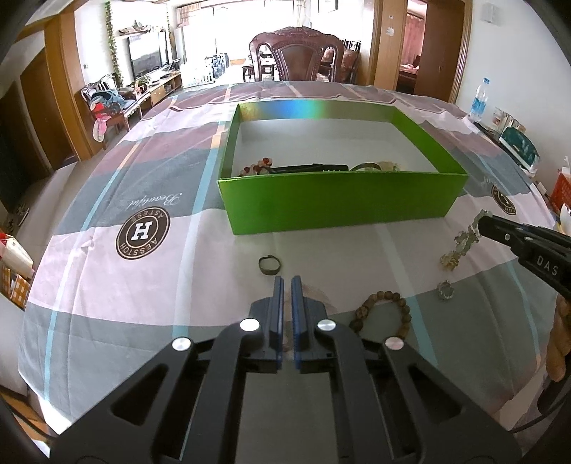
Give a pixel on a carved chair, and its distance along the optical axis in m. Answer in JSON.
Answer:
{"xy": [298, 54], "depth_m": 0.804}

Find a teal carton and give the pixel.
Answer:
(519, 146)

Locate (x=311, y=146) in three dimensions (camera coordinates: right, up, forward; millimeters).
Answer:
(41, 130, 339)

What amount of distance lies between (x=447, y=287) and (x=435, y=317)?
0.039 meters

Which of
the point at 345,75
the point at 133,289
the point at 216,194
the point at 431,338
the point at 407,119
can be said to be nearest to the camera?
the point at 431,338

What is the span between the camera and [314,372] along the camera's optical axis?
6.6 cm

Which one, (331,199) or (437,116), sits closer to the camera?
(331,199)

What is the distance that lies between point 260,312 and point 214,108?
552mm

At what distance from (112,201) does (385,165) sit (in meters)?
0.414

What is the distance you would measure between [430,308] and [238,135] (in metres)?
0.334

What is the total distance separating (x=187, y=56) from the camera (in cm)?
383.3

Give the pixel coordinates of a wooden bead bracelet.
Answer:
(380, 308)

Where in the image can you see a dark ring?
(270, 265)

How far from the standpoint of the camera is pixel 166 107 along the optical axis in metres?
0.533

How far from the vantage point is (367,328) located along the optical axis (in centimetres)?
16.2

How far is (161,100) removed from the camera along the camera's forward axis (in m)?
3.106

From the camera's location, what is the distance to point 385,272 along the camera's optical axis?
197 mm

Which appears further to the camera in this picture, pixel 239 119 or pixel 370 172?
pixel 239 119

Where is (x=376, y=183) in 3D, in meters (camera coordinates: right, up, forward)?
(0.084, 0.039, 0.188)

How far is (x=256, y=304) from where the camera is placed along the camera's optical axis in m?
0.095

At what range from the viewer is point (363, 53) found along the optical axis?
1731mm

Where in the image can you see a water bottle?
(479,100)
